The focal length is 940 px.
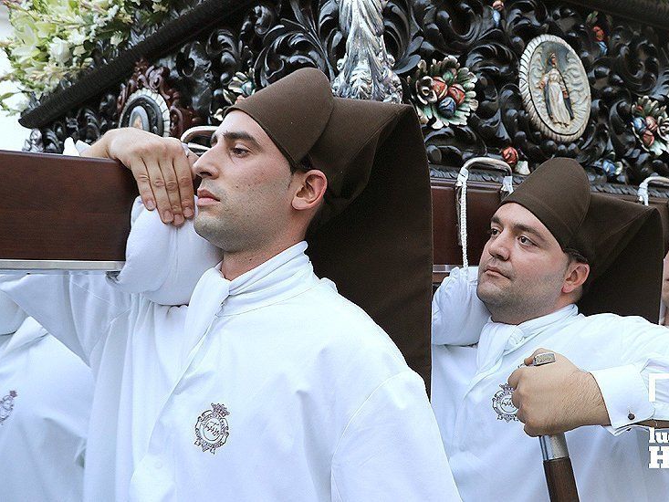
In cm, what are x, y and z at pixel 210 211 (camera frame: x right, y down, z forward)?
(-20, -7, 154)

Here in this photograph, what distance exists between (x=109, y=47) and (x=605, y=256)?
152 centimetres

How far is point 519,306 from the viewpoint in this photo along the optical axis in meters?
2.26

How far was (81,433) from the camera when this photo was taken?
7.10 ft

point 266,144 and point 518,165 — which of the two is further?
point 518,165

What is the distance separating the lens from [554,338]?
7.49ft

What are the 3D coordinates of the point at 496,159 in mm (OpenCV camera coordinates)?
(398, -225, 2281)

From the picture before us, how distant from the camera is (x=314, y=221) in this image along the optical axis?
1.72 metres

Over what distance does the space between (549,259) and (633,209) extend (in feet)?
0.80

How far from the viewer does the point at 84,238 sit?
1.45m

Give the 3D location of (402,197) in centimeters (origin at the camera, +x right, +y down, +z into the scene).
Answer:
(13, -10, 176)

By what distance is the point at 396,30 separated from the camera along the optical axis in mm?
2126

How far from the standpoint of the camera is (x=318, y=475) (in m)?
1.46

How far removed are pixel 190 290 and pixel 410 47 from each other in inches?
33.2

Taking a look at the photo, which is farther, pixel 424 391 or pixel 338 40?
pixel 338 40

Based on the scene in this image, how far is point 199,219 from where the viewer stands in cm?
153

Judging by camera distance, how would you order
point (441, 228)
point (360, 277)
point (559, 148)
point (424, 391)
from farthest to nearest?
point (559, 148)
point (441, 228)
point (360, 277)
point (424, 391)

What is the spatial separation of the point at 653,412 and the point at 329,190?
30.6 inches

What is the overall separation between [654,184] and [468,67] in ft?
2.77

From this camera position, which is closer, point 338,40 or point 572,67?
point 338,40

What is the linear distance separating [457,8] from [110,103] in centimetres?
109

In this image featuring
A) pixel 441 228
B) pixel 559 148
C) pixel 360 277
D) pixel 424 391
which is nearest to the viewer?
pixel 424 391

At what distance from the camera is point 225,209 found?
1548 mm
